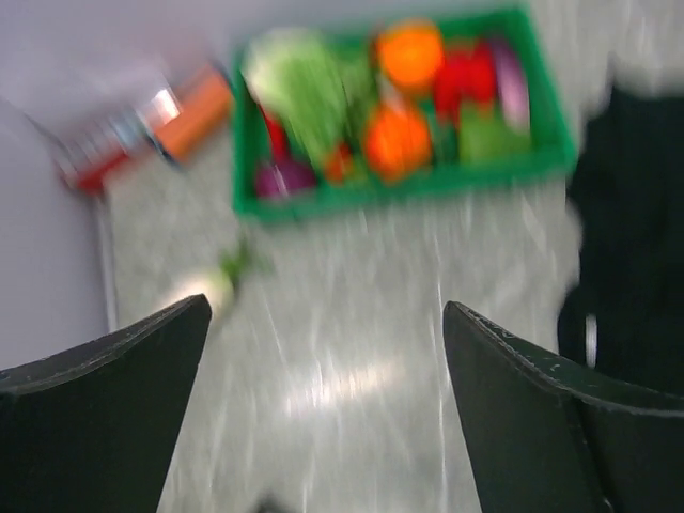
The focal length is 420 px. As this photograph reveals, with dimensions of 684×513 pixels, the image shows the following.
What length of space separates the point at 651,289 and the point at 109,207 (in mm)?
673

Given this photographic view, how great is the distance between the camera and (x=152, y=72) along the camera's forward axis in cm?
55.1

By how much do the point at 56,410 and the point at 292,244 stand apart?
45.8cm

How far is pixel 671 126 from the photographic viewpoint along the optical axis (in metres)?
0.495

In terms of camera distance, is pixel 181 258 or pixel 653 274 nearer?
pixel 653 274

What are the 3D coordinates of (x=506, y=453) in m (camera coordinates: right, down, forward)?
(0.037, 0.043, 0.092)

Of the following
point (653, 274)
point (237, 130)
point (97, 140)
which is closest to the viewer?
point (653, 274)

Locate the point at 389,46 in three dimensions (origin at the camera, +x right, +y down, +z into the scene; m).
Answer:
(0.061, -0.263, 0.515)

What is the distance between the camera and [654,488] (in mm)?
53

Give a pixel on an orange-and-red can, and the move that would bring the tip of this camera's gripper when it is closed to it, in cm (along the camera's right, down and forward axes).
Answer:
(193, 107), offset (-19.6, -22.6, 42.3)

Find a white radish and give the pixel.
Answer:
(208,290)

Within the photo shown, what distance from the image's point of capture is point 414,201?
521mm

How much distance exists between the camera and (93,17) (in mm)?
470

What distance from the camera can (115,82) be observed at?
551 mm

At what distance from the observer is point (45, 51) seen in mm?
489

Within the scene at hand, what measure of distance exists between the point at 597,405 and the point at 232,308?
1.569 feet

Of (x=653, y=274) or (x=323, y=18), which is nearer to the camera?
(x=653, y=274)

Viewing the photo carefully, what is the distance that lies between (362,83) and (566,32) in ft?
1.089

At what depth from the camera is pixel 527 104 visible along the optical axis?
49.7cm
